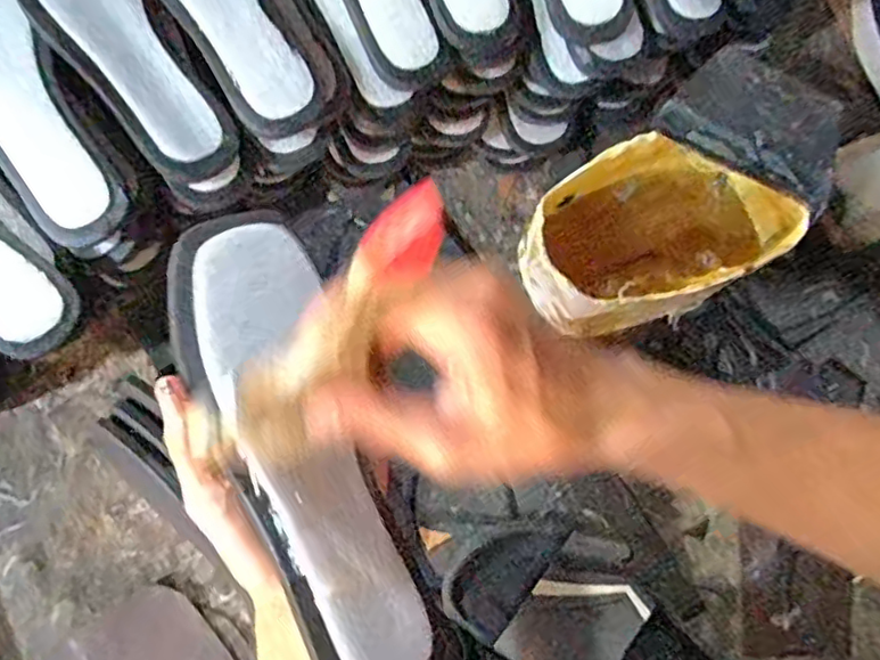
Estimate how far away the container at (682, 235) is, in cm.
55.7
